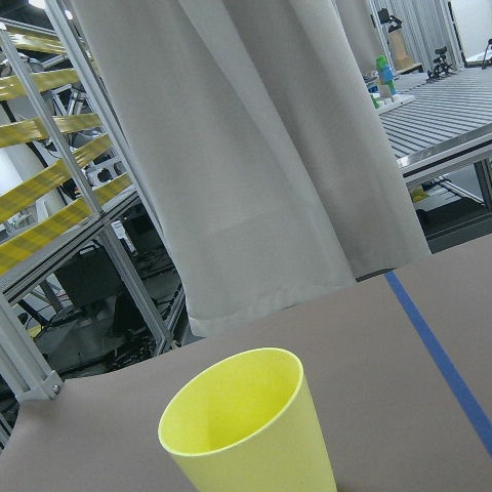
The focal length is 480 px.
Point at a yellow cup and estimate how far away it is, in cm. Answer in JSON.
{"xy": [251, 440], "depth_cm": 21.0}
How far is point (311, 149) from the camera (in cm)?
101.1
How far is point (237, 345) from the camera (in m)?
0.494
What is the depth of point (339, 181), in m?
1.037
